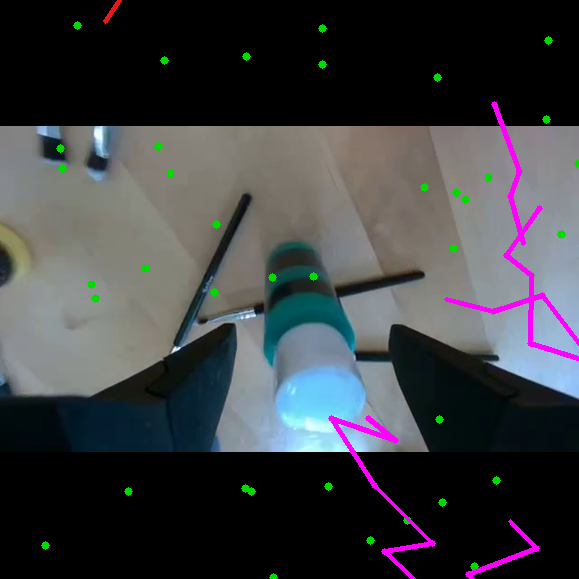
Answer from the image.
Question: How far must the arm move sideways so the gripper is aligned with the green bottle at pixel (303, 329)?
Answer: 0.5 centimetres left

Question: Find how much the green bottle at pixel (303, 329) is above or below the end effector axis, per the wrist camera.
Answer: 0.9 centimetres up

